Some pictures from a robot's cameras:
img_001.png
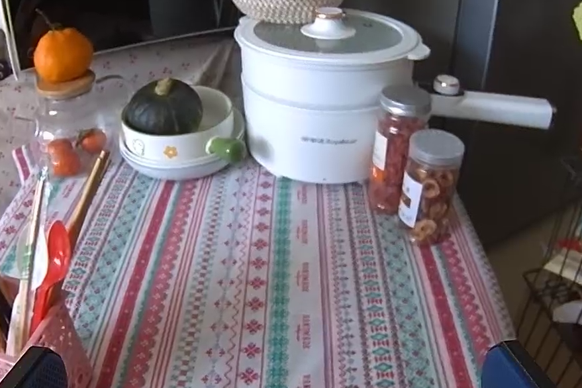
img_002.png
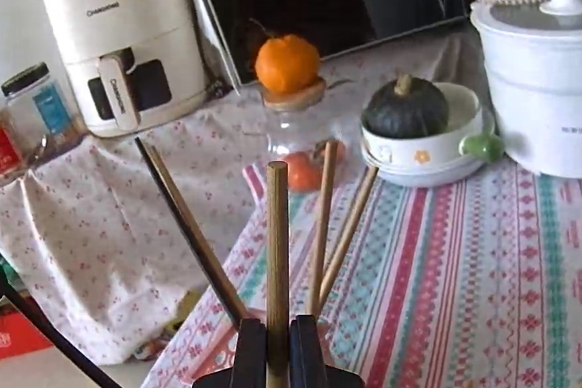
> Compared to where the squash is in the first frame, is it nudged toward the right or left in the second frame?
Right
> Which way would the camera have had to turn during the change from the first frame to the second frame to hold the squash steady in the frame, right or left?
Right
